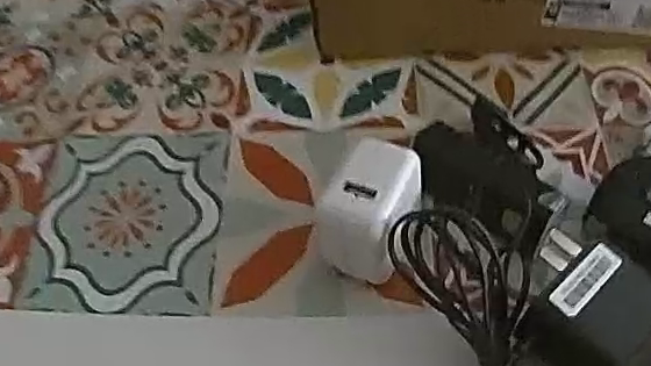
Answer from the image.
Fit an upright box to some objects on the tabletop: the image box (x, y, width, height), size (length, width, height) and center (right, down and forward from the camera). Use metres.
white charger: [315, 138, 107, 148], [0.043, 0.031, 0.046], [0.019, 0.015, 0.289] m

